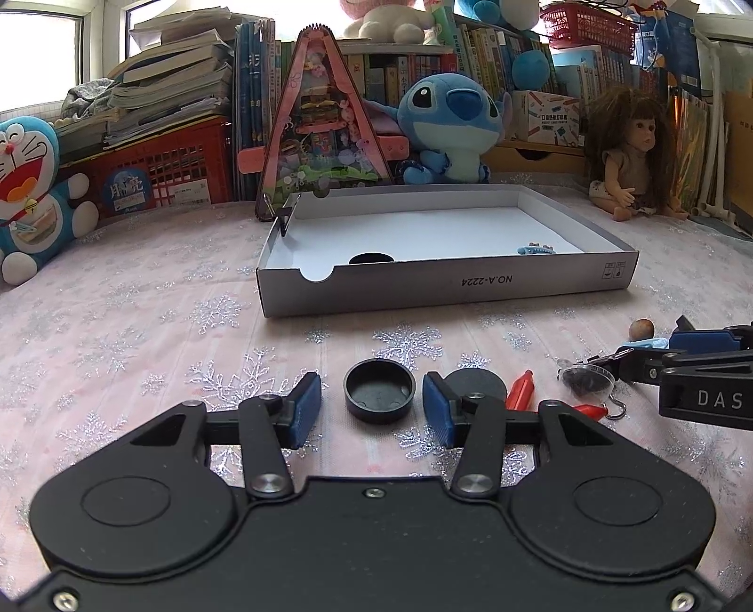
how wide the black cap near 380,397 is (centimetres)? 3.3
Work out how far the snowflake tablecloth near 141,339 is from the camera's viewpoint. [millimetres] 203
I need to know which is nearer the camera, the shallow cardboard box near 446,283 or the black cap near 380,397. black cap
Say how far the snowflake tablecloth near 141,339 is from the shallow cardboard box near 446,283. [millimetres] 211
